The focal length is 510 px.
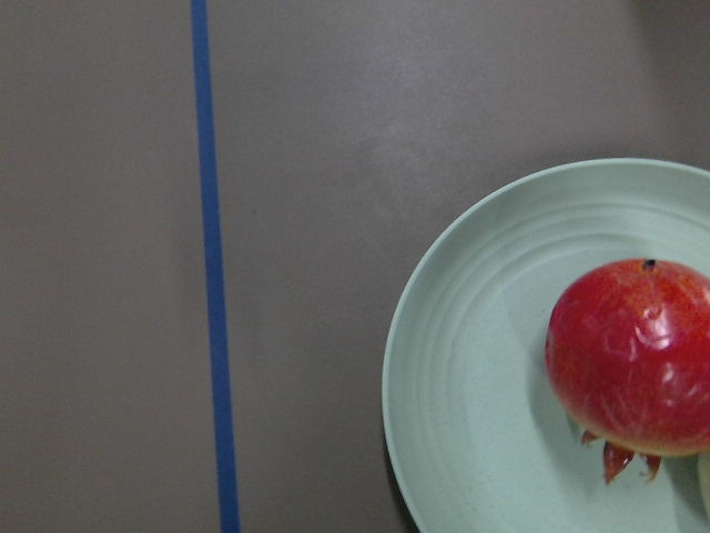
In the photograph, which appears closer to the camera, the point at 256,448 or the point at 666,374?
the point at 666,374

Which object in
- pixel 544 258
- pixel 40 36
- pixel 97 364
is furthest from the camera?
pixel 40 36

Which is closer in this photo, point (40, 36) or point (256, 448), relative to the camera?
point (256, 448)

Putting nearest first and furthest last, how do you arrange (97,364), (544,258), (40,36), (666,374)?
(666,374) → (544,258) → (97,364) → (40,36)

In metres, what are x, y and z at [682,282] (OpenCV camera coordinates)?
(0.124, 0.007, 0.193)

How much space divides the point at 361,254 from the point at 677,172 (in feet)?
0.526

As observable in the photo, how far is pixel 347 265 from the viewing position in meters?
0.276

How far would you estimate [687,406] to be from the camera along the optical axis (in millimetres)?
180

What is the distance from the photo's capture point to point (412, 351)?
0.787 feet

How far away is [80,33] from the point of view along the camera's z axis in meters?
0.321

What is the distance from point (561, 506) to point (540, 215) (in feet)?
0.452

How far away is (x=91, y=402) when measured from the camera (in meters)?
0.276

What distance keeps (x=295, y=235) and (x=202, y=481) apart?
0.137 metres

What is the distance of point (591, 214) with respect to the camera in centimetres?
25.6

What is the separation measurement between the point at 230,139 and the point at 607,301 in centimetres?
21.5

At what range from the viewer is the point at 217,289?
11.06 inches

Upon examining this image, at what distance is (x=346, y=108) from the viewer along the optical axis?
29.3 centimetres

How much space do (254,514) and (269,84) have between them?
0.774 feet

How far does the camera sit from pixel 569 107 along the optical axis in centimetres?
28.0

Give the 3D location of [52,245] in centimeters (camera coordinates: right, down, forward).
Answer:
(-17.5, -1.1, 29.5)

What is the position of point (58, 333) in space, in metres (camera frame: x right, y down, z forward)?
(-0.166, 0.039, 0.285)

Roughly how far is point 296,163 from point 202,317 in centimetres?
10.0

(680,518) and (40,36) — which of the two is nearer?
(680,518)
